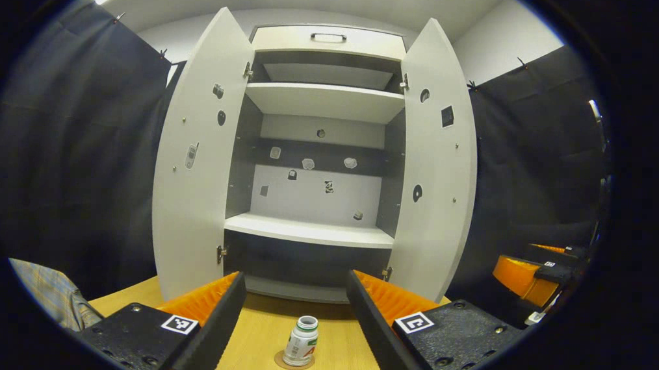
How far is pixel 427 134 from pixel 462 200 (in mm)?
197

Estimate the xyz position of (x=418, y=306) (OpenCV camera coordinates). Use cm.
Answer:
(5.5, 8.1, 9.4)

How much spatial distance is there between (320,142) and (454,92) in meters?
0.554

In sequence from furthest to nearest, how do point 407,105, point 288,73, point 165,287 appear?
point 288,73, point 407,105, point 165,287

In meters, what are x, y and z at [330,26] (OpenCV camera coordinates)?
(0.032, -0.604, 0.511)

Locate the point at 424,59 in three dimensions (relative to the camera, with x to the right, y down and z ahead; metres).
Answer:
(0.243, -0.328, 0.370)

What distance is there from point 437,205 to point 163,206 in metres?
0.479

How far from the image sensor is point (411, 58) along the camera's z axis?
44.2cm

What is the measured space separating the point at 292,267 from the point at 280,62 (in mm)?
836

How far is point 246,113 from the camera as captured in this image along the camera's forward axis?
0.591 meters

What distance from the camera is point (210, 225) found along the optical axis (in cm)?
42.9

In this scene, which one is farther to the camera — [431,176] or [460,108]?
[431,176]

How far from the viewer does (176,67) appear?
86.6 centimetres

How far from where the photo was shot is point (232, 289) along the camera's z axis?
0.117 metres

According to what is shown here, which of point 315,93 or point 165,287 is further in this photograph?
point 315,93

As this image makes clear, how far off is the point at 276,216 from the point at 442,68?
2.410ft

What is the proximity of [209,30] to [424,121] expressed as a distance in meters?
0.518

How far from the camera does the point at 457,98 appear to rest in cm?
27.9

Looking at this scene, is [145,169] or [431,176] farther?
[145,169]

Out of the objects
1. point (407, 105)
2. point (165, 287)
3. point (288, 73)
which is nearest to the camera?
point (165, 287)

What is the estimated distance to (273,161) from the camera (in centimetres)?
77.3

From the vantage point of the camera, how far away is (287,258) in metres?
0.754

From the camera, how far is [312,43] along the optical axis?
0.511m
